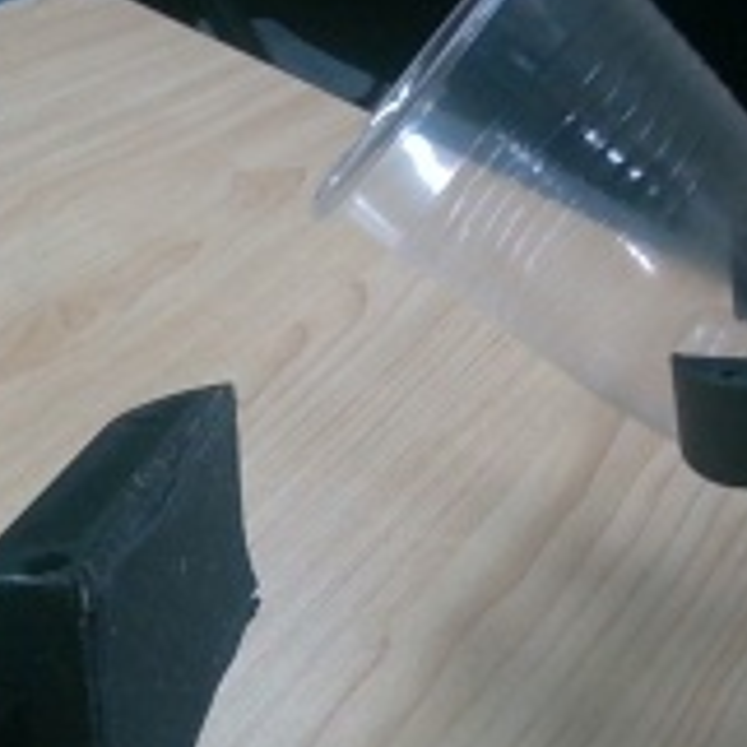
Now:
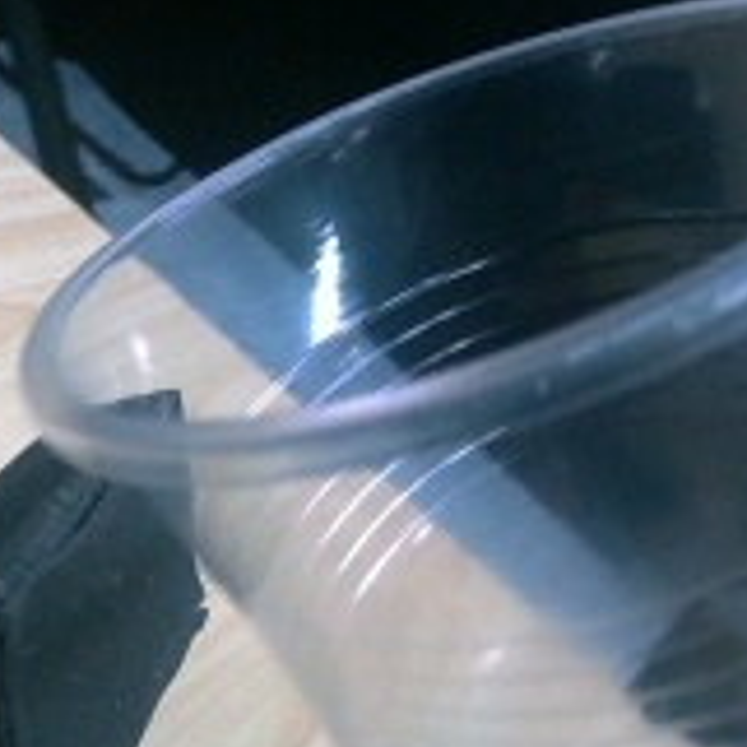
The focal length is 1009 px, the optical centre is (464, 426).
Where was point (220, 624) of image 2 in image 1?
[517, 367]
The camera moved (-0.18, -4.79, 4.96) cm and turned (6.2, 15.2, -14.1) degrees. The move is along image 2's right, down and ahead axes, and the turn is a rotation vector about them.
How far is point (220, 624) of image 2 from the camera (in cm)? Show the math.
In image 1: (517, 367)
Lens distortion: small
With the camera's turn undone = (517, 367) rotated by (-6.2, -15.2, 14.1) degrees = (248, 457)
Disparity in y = 457 − 624 = -167 px
Pixels from centre = 457 − 426 = 31 px
Depth = (focal length × move down − pixels from centre × move ahead) / disparity = (1009 × (-4.79) − 31 × 4.96) / (-167) = (-4833.11 − 153.76) / (-167) = -4986.87 / (-167) = 29.9 cm
